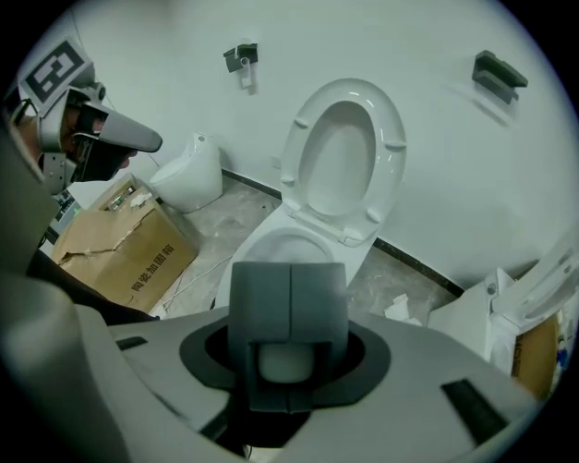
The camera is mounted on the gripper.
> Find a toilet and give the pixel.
<340, 162>
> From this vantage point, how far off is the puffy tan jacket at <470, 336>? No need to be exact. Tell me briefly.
I can't find the puffy tan jacket in this picture.
